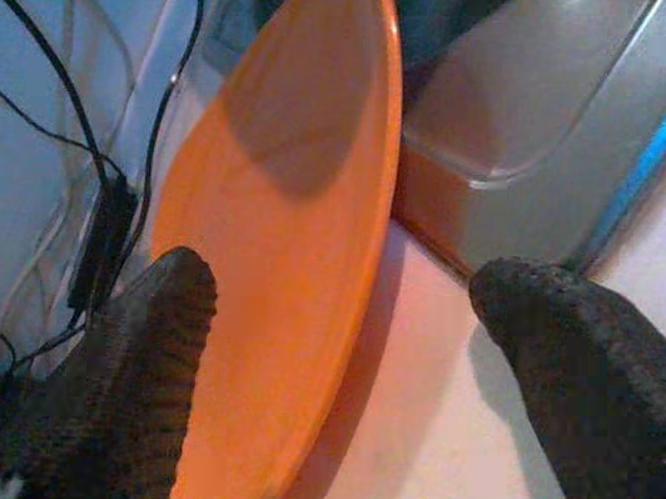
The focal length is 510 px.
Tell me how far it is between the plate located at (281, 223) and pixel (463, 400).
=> 10.2 cm
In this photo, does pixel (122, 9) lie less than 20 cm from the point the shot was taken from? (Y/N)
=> N
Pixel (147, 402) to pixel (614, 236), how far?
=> 9.0 cm
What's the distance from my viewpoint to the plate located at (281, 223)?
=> 19.7 cm
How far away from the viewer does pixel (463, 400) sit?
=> 12.0 cm
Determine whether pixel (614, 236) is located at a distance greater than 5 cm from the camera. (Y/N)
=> Y
